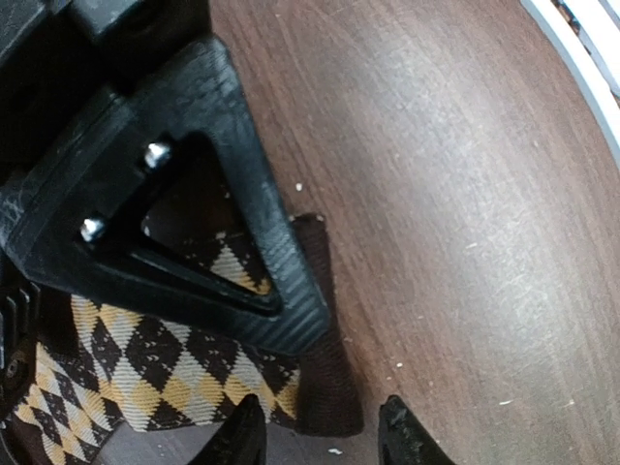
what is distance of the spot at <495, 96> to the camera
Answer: roughly 99 millimeters
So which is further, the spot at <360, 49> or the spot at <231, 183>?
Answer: the spot at <360, 49>
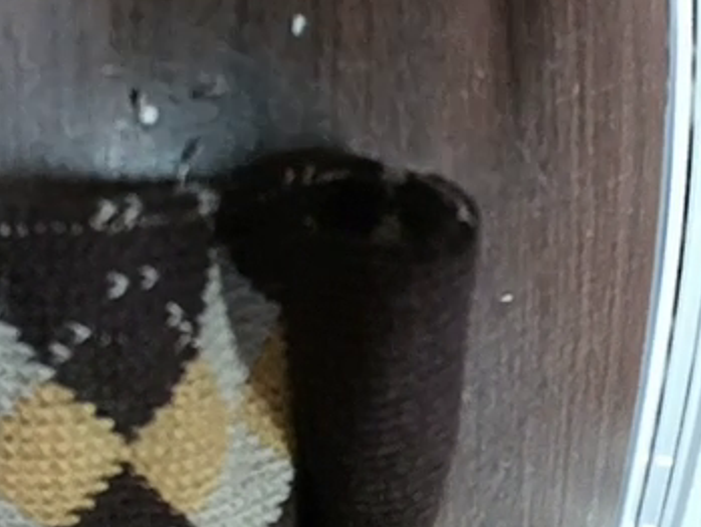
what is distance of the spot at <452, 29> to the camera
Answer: roughly 93 millimeters
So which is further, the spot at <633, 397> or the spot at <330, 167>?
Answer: the spot at <633, 397>
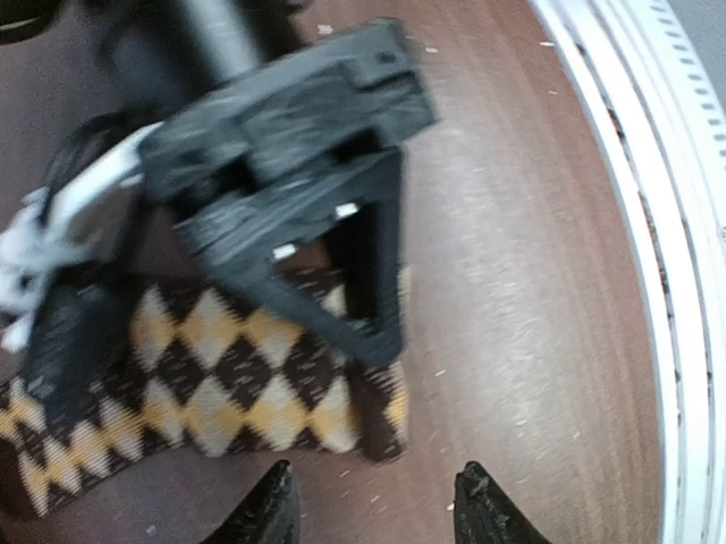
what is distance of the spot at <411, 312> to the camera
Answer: roughly 162 millimeters
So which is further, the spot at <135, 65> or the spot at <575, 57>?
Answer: the spot at <575, 57>
